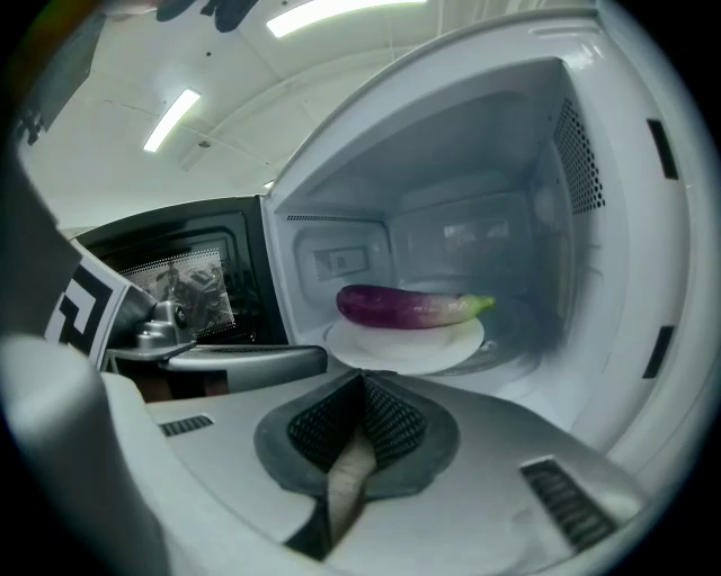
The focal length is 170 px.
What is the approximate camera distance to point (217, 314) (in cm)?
18.4

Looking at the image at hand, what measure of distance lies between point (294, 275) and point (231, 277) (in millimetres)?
85

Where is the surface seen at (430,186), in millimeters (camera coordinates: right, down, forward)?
(102, -143, 220)

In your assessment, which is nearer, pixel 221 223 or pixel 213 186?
pixel 221 223

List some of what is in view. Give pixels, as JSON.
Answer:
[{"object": "purple eggplant", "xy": [400, 304]}, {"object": "white plate", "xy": [406, 347]}]

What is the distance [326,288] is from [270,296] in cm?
9.7

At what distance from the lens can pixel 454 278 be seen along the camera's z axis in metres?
0.320

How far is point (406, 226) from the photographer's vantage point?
0.354 m

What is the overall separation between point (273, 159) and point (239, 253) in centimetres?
435.5

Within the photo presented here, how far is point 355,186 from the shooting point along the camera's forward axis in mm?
176

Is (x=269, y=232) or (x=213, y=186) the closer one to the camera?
(x=269, y=232)

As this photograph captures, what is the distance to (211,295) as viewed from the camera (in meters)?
0.178

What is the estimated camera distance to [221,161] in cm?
253.0

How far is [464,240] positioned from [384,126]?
0.886ft

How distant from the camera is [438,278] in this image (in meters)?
0.345

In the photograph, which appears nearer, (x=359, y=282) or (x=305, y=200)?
(x=305, y=200)

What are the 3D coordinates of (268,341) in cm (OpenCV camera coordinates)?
(-12.9, 8.0, 21.4)

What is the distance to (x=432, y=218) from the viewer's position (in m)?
0.311
